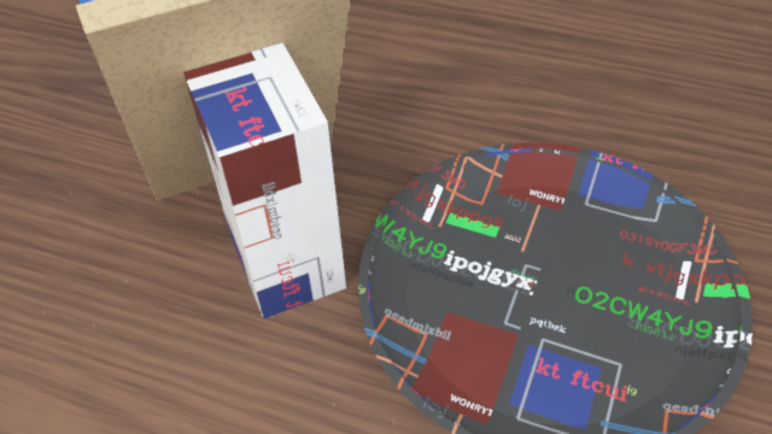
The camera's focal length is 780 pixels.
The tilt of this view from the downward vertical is 39 deg.
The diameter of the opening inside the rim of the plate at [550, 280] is 17.6 cm.
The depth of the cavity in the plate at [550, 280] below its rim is 1.0 cm.
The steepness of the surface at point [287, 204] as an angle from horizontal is 90 deg.
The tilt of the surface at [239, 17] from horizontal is 69 deg.
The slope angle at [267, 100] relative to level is 0 deg.
